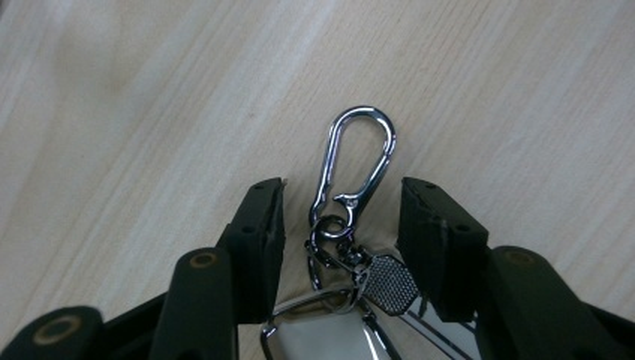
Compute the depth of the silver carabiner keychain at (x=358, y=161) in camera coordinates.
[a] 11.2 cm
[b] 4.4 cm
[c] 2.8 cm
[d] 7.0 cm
a
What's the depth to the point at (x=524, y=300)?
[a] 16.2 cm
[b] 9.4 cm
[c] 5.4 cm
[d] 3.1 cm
c
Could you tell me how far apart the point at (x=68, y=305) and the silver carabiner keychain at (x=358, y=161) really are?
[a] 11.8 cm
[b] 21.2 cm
a
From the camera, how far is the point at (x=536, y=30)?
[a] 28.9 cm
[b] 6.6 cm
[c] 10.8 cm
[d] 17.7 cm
c
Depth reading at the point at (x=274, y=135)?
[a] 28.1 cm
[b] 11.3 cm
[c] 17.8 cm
b
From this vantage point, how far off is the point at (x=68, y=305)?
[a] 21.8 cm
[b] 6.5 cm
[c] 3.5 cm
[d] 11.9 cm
d
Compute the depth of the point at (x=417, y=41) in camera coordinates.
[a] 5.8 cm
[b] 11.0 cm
b
